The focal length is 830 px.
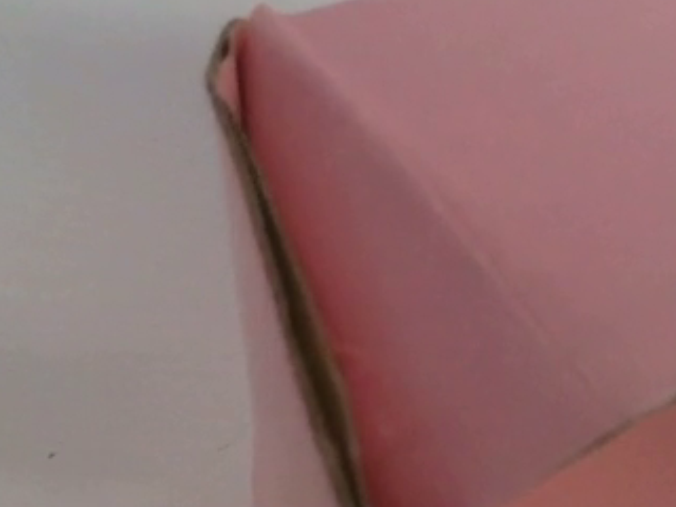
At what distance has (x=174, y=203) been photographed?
0.25 m

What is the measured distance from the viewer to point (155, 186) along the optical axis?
250 millimetres

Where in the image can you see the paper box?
(590, 241)

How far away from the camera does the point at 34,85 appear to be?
0.24m

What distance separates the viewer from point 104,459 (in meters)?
0.21

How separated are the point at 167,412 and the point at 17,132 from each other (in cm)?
9.1

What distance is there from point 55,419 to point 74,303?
0.03 metres

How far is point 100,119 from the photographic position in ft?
0.82

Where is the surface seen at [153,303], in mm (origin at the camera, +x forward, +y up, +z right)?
(234, -14, -52)

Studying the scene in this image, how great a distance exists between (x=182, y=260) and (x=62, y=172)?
42mm

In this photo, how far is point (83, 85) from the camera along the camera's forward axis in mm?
253

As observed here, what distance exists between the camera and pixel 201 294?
24.2cm

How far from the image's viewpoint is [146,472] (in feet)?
0.70

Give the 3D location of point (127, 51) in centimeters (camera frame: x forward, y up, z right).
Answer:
(26.5, 6.4, -6.7)
